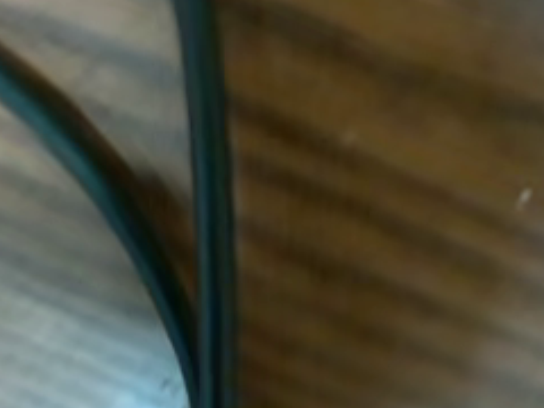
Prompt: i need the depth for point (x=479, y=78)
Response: Point (x=479, y=78) lies at roughly 7.4cm from the camera.

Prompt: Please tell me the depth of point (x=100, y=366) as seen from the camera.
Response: The camera is separated from point (x=100, y=366) by 9.0cm.

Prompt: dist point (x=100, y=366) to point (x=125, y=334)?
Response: Going straight from point (x=100, y=366) to point (x=125, y=334) covers 0.6cm.

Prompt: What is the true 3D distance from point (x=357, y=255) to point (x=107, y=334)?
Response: Between point (x=357, y=255) and point (x=107, y=334), the distance is 3.2cm.

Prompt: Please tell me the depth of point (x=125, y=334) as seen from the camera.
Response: Point (x=125, y=334) is at a depth of 8.8cm.

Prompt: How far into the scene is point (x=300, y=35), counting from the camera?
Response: Point (x=300, y=35) lies at roughly 7.4cm from the camera.

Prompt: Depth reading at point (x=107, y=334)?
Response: The depth at point (x=107, y=334) is 8.8cm.

